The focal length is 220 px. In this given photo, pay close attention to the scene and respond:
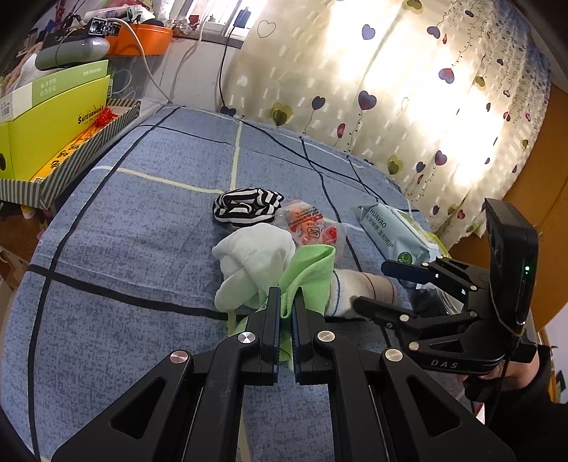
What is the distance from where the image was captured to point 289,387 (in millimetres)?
138

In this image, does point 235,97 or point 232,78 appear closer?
point 232,78

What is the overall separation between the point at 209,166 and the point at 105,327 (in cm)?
25.1

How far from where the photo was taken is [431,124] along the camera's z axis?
1.830 ft

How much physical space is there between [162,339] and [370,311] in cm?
16.3

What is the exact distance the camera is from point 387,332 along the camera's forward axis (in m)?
0.215

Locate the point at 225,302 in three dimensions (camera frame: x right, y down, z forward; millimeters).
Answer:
(-41, 46, 149)

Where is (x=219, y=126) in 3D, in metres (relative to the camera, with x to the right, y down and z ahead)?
(-0.135, -0.241, 0.415)

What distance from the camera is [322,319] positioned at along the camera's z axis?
93 millimetres

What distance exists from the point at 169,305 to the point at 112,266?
0.197 ft

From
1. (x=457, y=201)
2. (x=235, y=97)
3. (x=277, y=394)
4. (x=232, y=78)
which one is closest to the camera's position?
(x=277, y=394)

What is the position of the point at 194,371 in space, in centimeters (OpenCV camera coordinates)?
(-3.1, 4.7, 6.2)

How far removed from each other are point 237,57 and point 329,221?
0.474 meters

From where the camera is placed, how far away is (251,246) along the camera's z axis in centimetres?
16.2

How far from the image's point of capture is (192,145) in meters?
0.312

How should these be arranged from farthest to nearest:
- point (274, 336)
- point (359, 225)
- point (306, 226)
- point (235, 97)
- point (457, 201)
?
1. point (457, 201)
2. point (235, 97)
3. point (359, 225)
4. point (306, 226)
5. point (274, 336)

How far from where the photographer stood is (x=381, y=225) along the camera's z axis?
1.061ft

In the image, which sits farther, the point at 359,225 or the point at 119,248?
the point at 359,225

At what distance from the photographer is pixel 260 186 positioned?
0.311 meters

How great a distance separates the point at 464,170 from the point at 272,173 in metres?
0.911

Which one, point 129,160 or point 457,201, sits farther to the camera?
point 457,201

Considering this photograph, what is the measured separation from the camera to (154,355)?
0.113 metres

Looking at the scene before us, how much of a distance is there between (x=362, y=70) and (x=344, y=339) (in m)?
0.698
